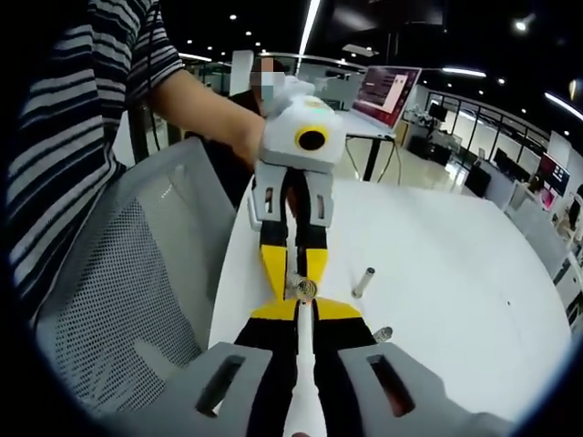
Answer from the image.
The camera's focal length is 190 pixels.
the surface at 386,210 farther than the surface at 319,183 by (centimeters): 25.3
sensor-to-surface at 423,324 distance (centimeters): 20.9
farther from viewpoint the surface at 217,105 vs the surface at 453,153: surface at 453,153
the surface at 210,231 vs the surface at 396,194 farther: surface at 396,194
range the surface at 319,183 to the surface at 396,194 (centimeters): 43.5
